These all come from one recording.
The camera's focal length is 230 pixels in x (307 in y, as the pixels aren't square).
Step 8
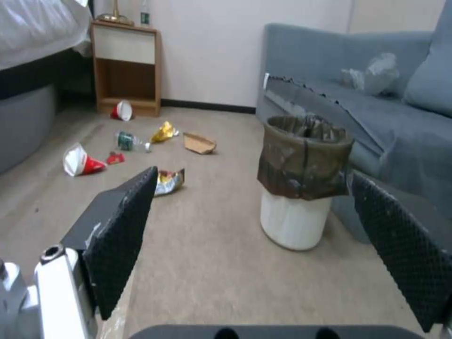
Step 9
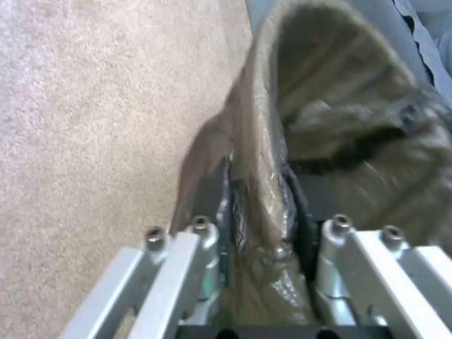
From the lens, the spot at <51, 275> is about 0.22 metres away.
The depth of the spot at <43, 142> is 0.26 metres.
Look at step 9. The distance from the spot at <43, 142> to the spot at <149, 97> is 0.16 metres.
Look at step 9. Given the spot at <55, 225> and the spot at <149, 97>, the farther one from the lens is the spot at <149, 97>.
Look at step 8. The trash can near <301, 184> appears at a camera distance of 0.58 metres.
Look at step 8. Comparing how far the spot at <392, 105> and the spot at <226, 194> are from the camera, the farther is the spot at <392, 105>.
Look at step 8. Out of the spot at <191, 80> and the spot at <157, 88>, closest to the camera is the spot at <157, 88>.
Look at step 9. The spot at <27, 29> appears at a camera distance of 0.30 metres.
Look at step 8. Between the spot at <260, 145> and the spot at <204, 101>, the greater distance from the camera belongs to the spot at <204, 101>.
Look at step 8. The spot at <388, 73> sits 1.14 metres from the camera.
